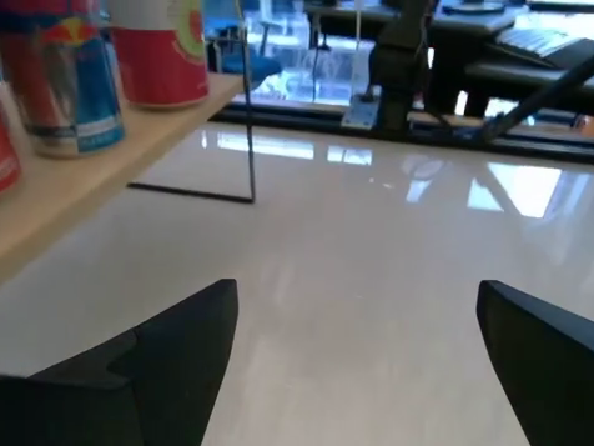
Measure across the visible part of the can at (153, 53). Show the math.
True size ≈ 6.1 cm
Edge pixels: (117, 56), (204, 49)
Size in pixels = sqrt((204 - 117)^2 + (56 - 49)^2) = 87 px
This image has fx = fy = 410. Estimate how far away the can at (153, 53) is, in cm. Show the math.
Distance from the camera = focal length * true size / size in pixels = 410 * 6.1 / 87 = 28.7 cm
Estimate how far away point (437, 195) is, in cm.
51.8
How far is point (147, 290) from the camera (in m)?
0.355
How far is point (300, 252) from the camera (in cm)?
40.8
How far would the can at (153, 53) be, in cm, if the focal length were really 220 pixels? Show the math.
Distance from the camera = focal length * true size / size in pixels = 220 * 6.1 / 87 = 15.4 cm
